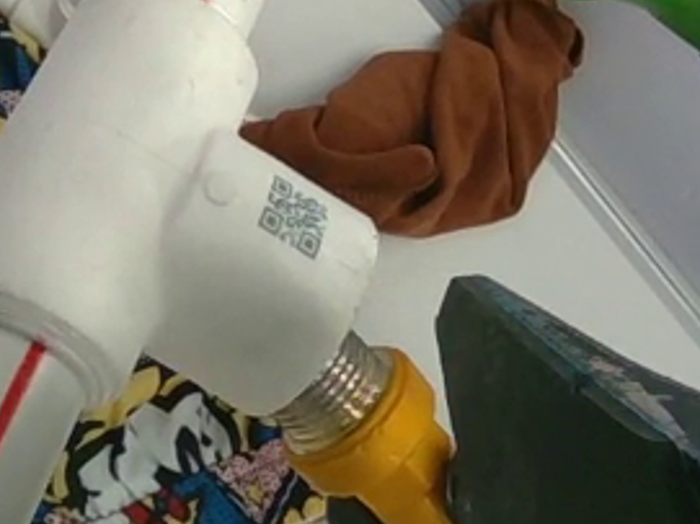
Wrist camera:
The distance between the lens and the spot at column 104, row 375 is 153 mm.
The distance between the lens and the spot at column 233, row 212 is 165 mm.
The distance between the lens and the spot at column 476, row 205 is 714 mm.
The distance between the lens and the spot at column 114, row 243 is 154 mm.
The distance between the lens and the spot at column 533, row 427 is 122 mm.
